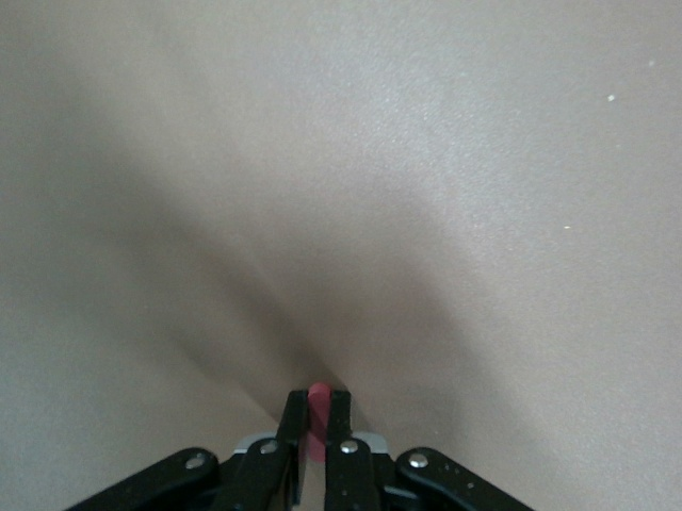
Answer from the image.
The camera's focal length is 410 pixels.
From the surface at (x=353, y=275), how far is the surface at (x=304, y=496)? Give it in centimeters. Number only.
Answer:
9.1
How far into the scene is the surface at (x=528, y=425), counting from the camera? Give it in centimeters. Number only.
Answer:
15.1
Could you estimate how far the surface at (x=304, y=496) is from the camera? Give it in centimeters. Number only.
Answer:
16.2
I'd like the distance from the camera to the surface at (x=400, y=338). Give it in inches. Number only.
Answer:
5.9
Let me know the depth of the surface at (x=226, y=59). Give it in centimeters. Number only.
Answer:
14.3
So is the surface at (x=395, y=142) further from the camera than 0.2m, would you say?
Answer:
No.
